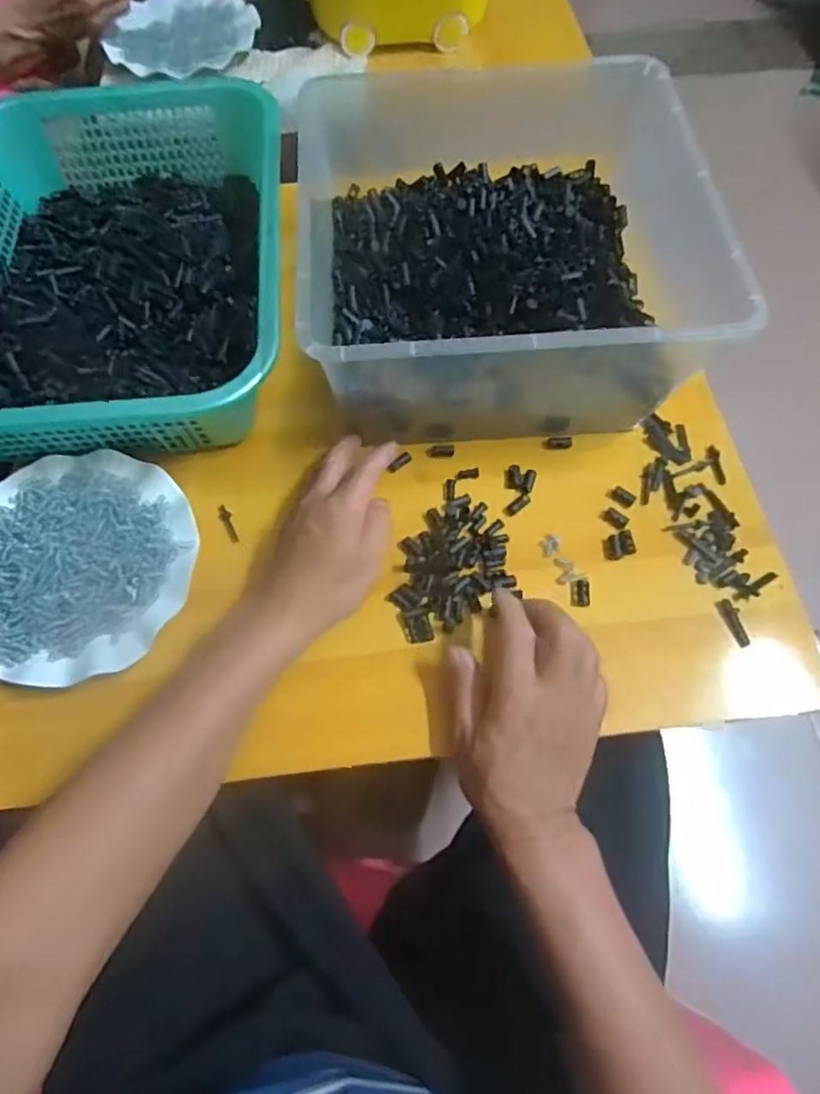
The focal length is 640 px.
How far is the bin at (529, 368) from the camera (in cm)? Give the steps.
Edge pixels: (295, 306), (766, 306)
Physical size ≈ 38.9 cm
Size in the image = 766 - 295 = 471 px
Distance from the camera = focal length · physical size / size in the image = 640 · 38.9 / 471 = 52.9 cm
